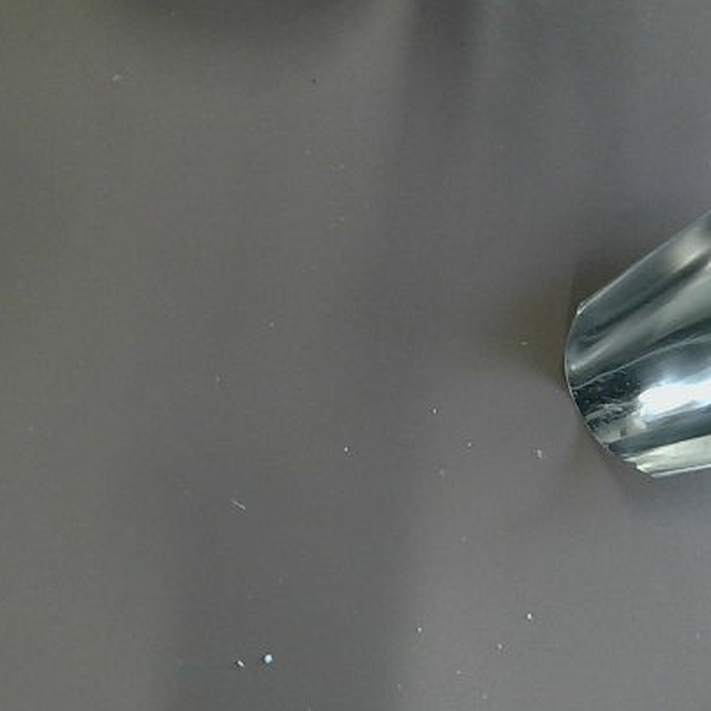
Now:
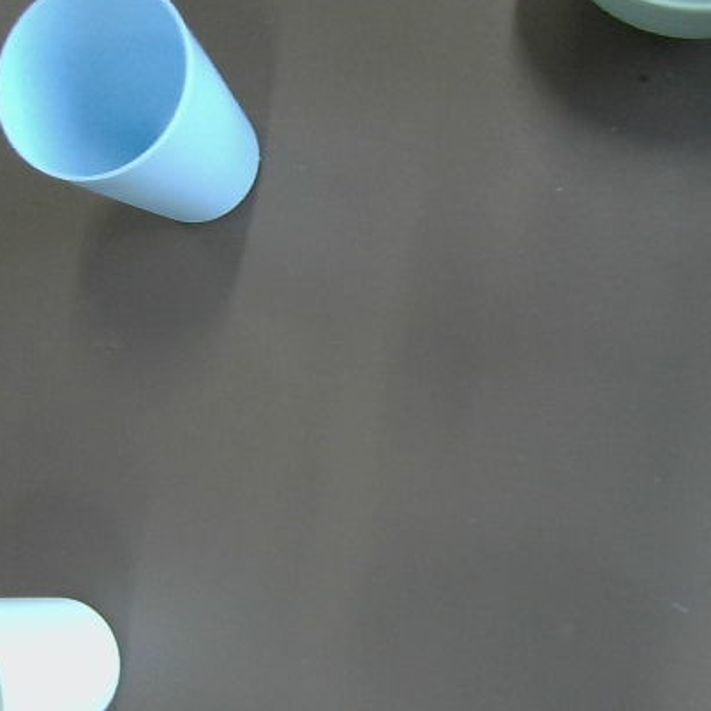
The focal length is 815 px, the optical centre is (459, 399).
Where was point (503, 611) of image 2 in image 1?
[64, 516]
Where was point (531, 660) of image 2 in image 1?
[93, 563]
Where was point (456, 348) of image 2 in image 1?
[11, 245]
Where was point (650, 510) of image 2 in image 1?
[210, 408]
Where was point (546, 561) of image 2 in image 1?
[106, 463]
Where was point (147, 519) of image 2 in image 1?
out of view
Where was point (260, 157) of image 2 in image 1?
out of view
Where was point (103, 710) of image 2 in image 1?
out of view
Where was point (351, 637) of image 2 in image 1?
out of view
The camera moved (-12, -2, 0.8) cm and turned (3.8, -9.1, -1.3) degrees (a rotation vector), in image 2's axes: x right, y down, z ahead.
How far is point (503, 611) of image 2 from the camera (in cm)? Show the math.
Match in image 1: (64, 516)
Lens distortion: small
Corrected for the turn = (64, 516) rotated by (-3.8, 9.1, 1.3) degrees = (207, 556)
Parallax in x = 207 − 503 = -296 px
Pixels from centre = 207 − 459 = -252 px
Depth = (focal length × move right − pixels from centre × move ahead) ÷ parallax = (815 × (-12) − (-252) × 0.8) ÷ (-296) = (-9780 − (-201.6)) ÷ (-296) = -9578.4 ÷ (-296) = 32.4 cm
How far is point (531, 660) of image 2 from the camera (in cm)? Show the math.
Match in image 1: (93, 563)
Lens distortion: small
Corrected for the turn = (93, 563) rotated by (-3.8, 9.1, 1.3) degrees = (231, 603)
Parallax in x = 231 − 531 = -300 px
Pixels from centre = 231 − 459 = -228 px
Depth = (focal length × move right − pixels from centre × move ahead) ÷ parallax = (815 × (-12) − (-228) × 0.8) ÷ (-300) = (-9780 − (-182.4)) ÷ (-300) = -9597.6 ÷ (-300) = 32.0 cm
